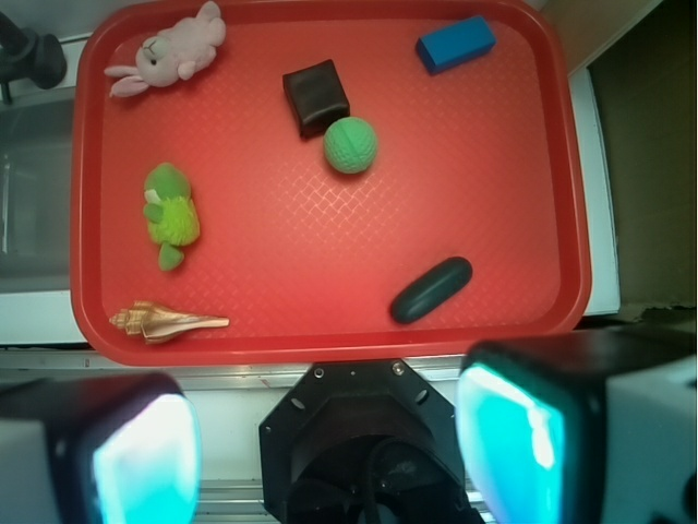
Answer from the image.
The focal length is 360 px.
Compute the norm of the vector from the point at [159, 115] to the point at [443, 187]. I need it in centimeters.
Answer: 24.6 centimeters
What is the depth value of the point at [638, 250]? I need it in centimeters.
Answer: 28.4 centimeters
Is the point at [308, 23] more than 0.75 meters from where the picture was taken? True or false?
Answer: false
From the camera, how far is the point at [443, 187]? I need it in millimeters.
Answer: 298 millimeters
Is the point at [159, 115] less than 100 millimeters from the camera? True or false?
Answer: false
